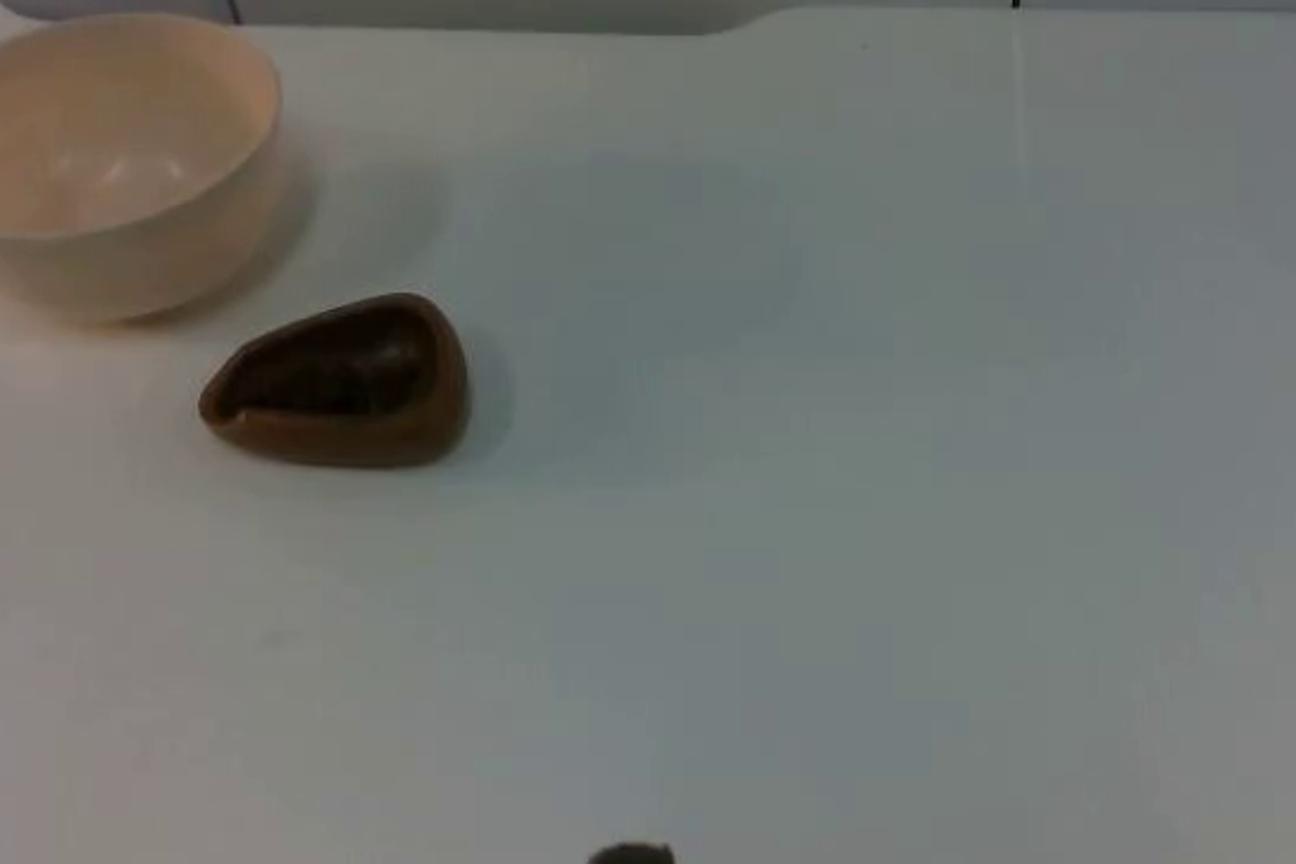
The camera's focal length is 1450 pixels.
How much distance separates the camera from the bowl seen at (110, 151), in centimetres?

62.6 centimetres

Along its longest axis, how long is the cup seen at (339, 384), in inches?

3.6 inches

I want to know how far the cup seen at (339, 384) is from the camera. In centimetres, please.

53.4 centimetres

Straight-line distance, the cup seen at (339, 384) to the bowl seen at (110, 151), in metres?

0.188 metres

